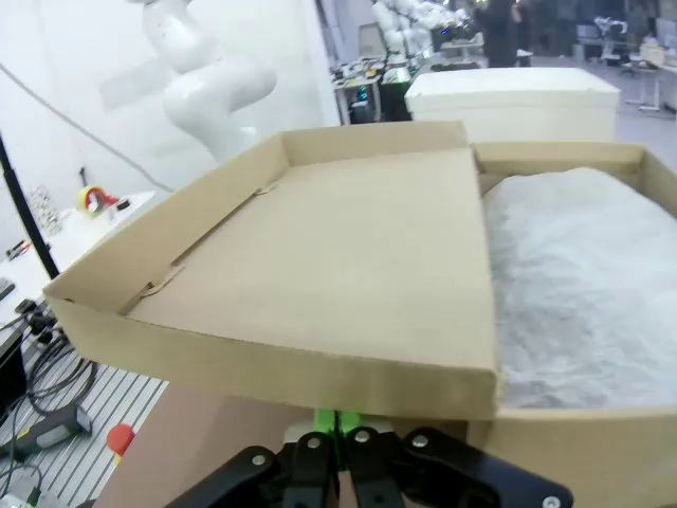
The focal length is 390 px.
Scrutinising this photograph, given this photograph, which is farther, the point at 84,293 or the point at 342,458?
the point at 84,293

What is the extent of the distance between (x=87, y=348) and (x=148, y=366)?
3.4cm

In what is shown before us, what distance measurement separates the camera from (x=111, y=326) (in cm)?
12.5

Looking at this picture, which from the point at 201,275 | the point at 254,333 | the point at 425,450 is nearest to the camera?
the point at 425,450

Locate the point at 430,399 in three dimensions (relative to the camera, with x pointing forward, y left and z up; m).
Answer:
(0.099, -0.028, -0.036)

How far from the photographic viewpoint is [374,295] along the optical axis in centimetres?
15.2

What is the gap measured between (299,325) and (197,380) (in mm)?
42

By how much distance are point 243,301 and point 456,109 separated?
1.636 ft

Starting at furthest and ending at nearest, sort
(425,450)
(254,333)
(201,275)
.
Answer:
1. (201,275)
2. (254,333)
3. (425,450)

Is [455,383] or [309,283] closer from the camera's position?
[455,383]

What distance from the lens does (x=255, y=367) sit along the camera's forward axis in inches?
4.48

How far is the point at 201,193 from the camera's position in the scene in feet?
0.764

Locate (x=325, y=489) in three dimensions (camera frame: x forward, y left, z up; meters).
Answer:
(0.079, 0.001, -0.051)

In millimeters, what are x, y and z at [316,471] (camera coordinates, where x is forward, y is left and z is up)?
(83, 3, -48)

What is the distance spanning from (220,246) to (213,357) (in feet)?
0.391

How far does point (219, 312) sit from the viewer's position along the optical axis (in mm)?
161

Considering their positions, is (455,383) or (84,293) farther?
(84,293)

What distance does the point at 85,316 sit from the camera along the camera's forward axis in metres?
0.128

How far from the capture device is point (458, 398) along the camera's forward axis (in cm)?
9.7

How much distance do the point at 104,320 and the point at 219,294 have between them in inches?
2.33

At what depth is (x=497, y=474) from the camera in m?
0.074

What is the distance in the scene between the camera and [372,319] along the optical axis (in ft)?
0.449
